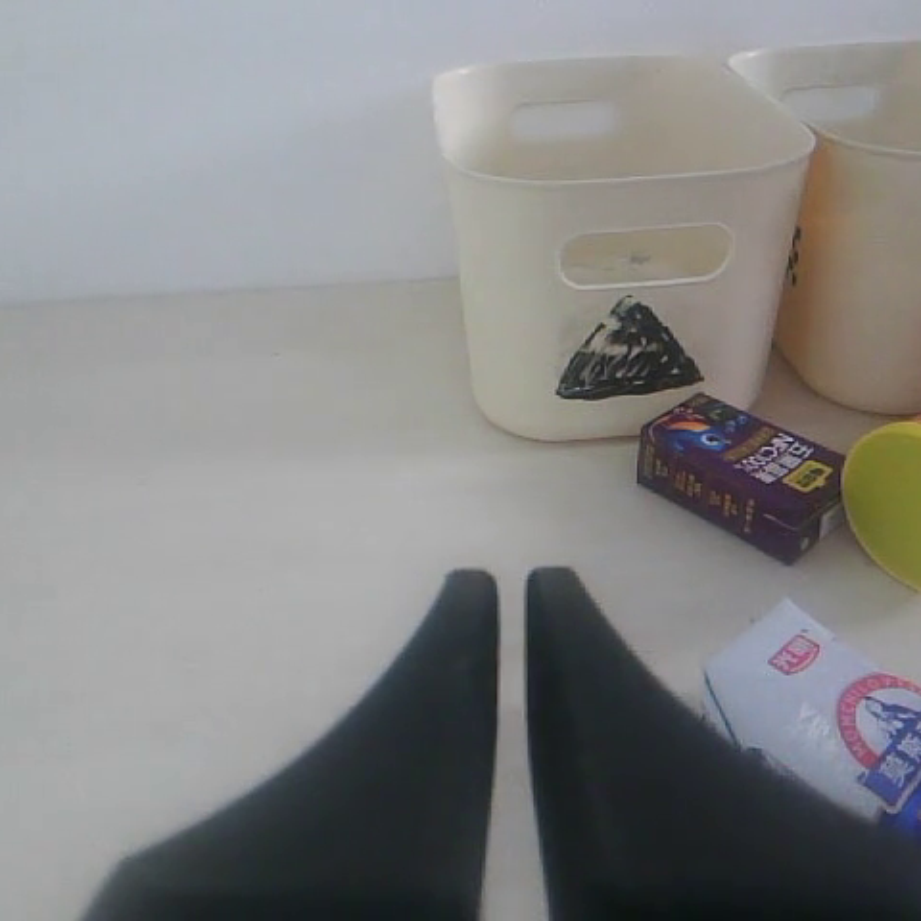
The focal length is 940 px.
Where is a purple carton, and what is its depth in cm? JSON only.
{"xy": [755, 478], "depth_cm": 39.9}
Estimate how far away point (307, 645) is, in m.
0.367
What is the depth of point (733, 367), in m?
0.470
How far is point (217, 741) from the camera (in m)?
0.329
